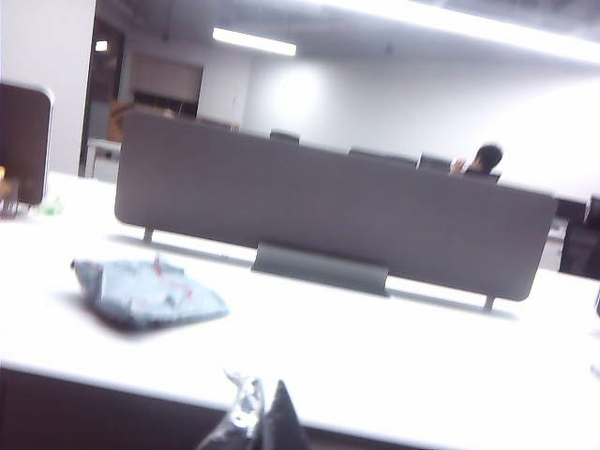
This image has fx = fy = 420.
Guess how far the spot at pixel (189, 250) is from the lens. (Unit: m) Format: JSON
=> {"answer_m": 1.30}
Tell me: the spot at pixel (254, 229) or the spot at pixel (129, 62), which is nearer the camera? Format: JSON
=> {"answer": "spot at pixel (254, 229)"}
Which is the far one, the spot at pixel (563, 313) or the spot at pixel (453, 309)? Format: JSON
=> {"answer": "spot at pixel (563, 313)"}
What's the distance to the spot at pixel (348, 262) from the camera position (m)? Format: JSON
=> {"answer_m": 1.31}
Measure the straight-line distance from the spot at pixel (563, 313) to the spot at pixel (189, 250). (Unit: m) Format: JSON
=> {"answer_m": 1.24}
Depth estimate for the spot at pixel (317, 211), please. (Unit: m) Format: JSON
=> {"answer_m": 1.32}
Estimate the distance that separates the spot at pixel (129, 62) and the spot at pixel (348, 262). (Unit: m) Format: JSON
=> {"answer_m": 7.69}
